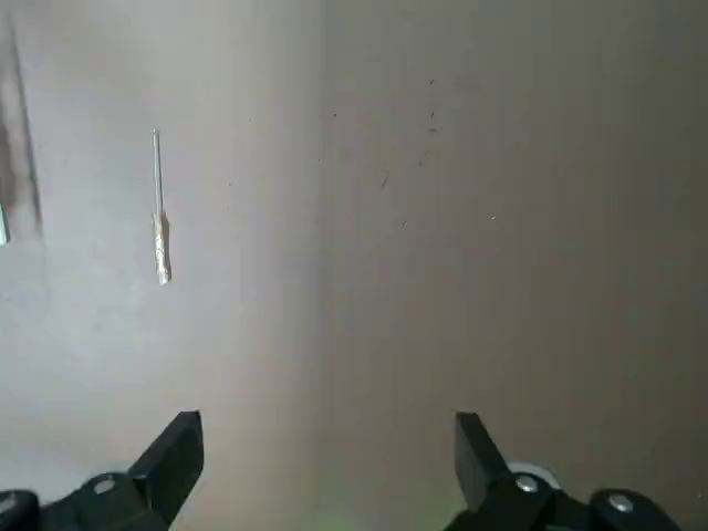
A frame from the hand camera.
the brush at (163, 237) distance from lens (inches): 21.8
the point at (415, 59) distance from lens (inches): 19.8
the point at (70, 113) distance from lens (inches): 20.6
